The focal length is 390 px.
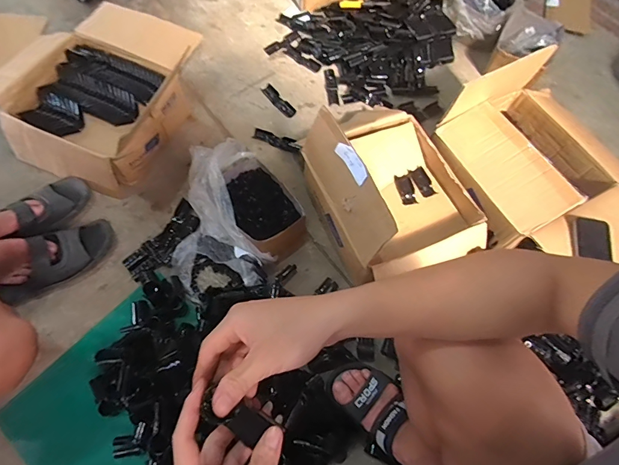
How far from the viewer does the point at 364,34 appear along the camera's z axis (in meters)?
1.12

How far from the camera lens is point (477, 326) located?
0.37m

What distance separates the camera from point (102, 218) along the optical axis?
90.0cm

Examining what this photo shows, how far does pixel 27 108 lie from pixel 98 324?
0.55 metres

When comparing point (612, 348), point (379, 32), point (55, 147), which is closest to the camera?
point (612, 348)

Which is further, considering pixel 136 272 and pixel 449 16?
pixel 449 16

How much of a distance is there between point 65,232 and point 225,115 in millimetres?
491

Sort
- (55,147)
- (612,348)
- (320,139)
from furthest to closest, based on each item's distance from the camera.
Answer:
1. (55,147)
2. (320,139)
3. (612,348)

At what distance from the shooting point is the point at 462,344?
378mm

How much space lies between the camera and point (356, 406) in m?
0.71

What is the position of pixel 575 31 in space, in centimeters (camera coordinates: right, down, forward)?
(82.9, -62.5, 123.1)

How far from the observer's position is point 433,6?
1.19m

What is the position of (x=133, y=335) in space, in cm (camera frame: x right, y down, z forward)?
(-35.0, 20.3, 76.1)

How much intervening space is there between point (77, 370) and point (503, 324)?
2.513 ft

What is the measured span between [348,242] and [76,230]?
60.5cm

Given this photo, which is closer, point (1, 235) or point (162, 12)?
point (1, 235)

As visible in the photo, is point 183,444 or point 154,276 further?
point 154,276

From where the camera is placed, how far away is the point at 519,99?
96.1 centimetres

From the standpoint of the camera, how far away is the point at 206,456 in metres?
0.35

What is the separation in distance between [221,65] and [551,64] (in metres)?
0.95

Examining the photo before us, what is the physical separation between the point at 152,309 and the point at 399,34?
986 millimetres

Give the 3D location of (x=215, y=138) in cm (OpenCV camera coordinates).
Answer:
(-25.0, -24.7, 102.0)

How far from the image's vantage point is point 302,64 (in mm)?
1137
